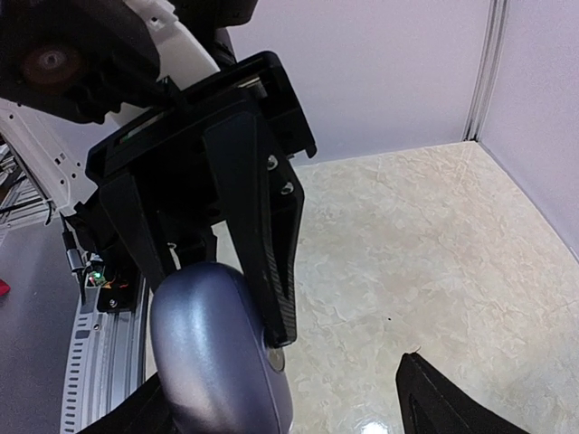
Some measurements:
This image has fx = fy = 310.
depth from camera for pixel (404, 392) Somewhere near 3.4 inches.
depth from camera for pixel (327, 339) Somewhere near 14.1 inches.
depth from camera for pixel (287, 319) Somewhere near 3.8 inches.
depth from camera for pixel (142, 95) Somewhere near 3.4 inches.
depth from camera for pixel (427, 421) Somewhere near 2.9 inches.
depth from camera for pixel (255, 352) Somewhere near 3.0 inches.
